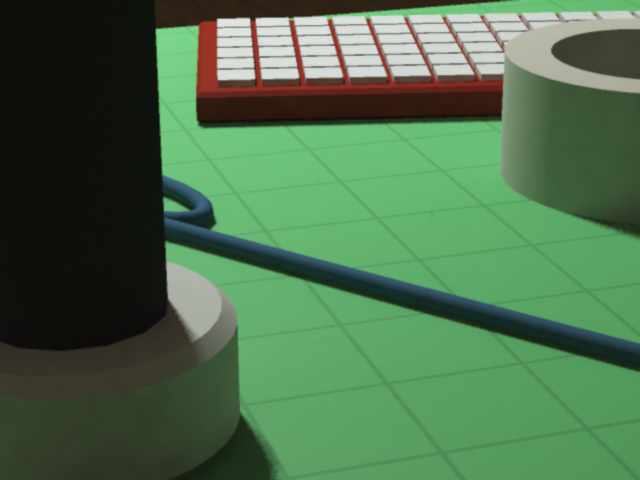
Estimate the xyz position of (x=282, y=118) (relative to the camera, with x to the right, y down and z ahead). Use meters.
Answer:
(-0.016, -0.052, 0.670)

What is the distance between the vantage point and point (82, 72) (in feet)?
1.173

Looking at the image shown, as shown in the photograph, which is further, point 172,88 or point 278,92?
point 172,88

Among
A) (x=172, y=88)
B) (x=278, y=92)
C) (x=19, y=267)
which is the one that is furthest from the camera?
(x=172, y=88)

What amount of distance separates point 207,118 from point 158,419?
1.005 feet

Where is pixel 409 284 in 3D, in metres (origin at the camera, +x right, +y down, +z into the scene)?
(0.028, 0.014, 0.491)

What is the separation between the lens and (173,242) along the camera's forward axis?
54.2 cm

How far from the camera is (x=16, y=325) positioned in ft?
1.248

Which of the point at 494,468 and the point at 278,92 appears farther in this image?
the point at 278,92

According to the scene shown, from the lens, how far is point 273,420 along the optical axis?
42.1 cm

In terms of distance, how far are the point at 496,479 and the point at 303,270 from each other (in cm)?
13.9

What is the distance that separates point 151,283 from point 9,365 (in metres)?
0.041

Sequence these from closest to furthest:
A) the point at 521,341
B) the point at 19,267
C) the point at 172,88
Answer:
the point at 19,267 → the point at 521,341 → the point at 172,88

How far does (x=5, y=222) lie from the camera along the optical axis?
371 mm

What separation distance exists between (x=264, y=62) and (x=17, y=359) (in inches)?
13.49

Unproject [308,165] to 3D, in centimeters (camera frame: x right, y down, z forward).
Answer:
(-0.5, -2.9, 61.8)

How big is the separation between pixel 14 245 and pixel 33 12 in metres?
0.057

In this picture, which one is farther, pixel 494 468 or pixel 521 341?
pixel 521 341

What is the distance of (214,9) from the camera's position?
4.685 meters

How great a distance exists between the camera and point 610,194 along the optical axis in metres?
0.556

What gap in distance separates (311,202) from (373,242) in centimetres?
4.6

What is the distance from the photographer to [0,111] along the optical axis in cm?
36.0

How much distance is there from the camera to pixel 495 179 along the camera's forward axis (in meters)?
0.602
